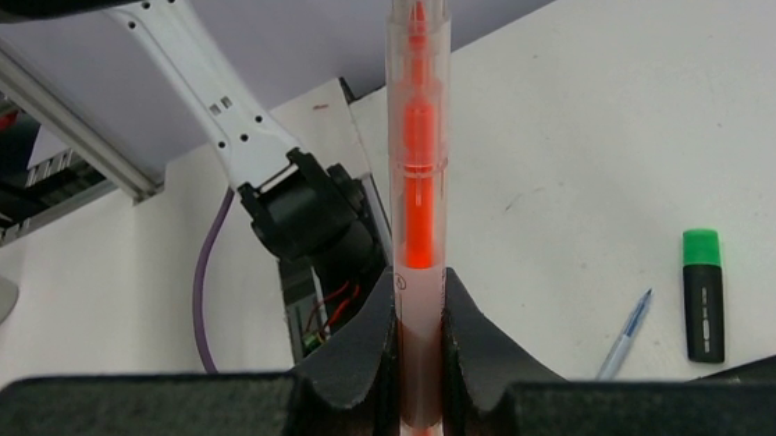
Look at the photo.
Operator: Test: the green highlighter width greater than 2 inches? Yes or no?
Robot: No.
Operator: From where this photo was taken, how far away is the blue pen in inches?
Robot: 16.2 inches.
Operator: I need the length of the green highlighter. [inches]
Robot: 4.1 inches.
